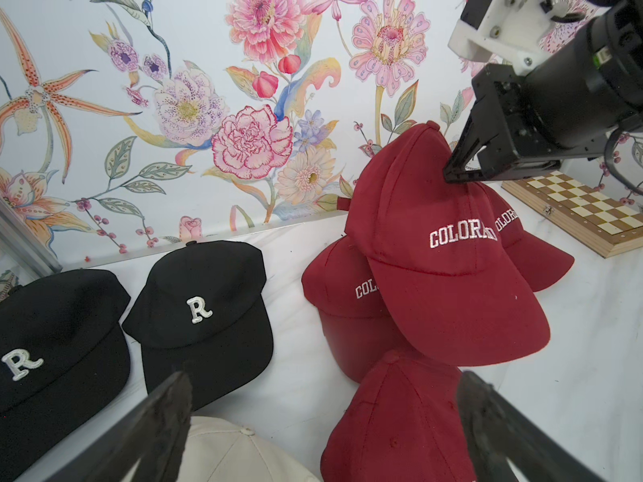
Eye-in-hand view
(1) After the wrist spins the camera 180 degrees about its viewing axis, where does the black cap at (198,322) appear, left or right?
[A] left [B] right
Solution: [B]
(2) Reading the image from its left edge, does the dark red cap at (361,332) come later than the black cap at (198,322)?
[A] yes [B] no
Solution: [A]
